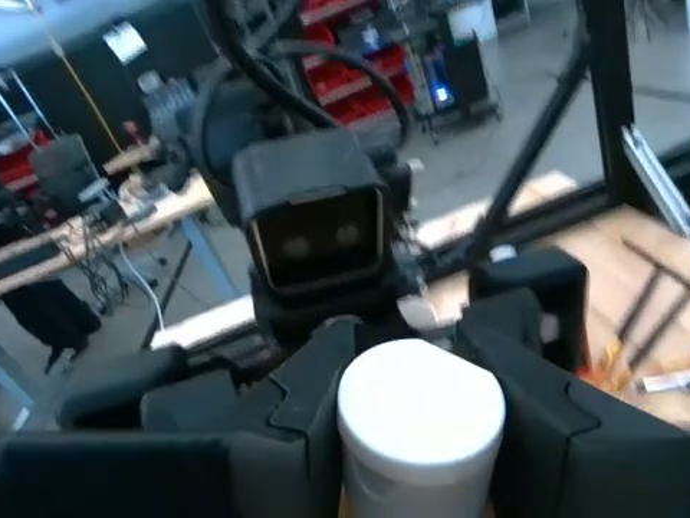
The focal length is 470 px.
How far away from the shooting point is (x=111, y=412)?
0.465ft

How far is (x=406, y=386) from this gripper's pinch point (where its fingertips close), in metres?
0.042

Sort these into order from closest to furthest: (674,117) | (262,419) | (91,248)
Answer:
(262,419)
(91,248)
(674,117)

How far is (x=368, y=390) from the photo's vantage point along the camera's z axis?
0.222ft

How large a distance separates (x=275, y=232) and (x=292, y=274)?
22mm

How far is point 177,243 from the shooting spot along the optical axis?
3.862 m

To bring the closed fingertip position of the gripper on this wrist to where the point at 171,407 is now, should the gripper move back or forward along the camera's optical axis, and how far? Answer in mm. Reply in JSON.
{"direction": "forward", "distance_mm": 30}

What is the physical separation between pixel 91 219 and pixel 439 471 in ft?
7.203

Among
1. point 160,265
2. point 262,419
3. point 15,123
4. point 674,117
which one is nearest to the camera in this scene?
point 262,419

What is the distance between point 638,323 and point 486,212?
0.235m

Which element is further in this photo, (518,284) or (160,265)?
(160,265)

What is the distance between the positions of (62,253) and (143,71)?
9.734 feet

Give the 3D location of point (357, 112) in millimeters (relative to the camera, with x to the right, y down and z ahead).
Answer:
(116, -1334, 4264)

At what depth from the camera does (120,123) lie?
422.6cm

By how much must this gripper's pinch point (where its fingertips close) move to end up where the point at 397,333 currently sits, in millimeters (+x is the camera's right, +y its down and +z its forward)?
(6, 9, 73)

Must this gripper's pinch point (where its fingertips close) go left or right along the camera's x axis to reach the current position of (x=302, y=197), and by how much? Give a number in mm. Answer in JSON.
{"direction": "left", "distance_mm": 28}

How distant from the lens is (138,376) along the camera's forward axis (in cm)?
14.8

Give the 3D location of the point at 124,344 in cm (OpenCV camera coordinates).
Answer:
(-130.9, 50.9, 280.7)

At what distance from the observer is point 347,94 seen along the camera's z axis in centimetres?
418.1

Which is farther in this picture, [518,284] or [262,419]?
[518,284]

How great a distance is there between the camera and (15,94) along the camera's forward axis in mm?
3971

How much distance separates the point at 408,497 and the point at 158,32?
4.880 metres

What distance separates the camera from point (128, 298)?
3358mm

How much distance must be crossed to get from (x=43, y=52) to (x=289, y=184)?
4.906 metres

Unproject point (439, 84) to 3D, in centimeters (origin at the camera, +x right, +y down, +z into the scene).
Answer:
(79.2, -146.4, 387.2)

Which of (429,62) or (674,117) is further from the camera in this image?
(429,62)

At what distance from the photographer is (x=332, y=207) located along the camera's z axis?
0.156 m
